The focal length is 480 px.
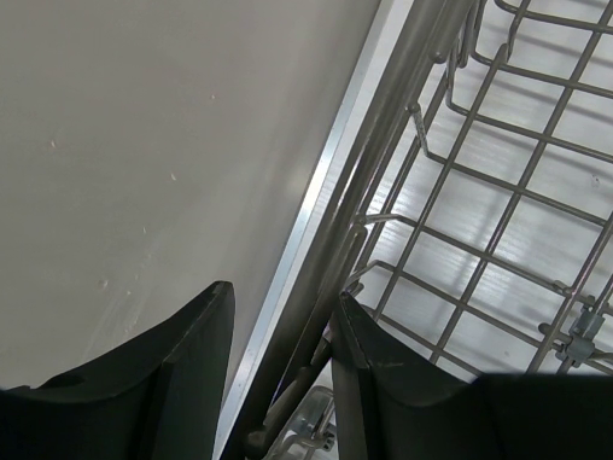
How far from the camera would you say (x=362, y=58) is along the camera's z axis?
322 millimetres

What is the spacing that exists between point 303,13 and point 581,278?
0.206 m

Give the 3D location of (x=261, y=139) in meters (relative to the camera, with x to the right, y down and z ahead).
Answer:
(-0.026, -0.052, 0.274)

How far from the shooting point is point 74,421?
0.046 metres

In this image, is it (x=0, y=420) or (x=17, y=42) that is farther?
(x=17, y=42)

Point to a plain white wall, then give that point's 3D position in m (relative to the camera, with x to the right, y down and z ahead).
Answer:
[92,134], at (-0.068, -0.030, 0.150)

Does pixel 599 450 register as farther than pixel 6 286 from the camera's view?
No

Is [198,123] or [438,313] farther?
[438,313]

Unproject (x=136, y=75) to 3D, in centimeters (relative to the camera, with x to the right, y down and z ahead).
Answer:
(-5.7, -5.2, 15.9)

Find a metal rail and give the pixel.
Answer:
(320, 181)

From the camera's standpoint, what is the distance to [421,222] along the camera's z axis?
11.41 inches

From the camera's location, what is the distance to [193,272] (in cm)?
25.9

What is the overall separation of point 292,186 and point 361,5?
127 mm

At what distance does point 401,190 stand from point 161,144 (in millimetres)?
155

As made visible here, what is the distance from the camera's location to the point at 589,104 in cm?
26.7

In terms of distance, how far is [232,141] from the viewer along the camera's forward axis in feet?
0.799

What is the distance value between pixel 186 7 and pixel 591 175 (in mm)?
229

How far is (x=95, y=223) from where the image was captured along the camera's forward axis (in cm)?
16.9

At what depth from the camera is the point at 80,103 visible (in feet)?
0.459
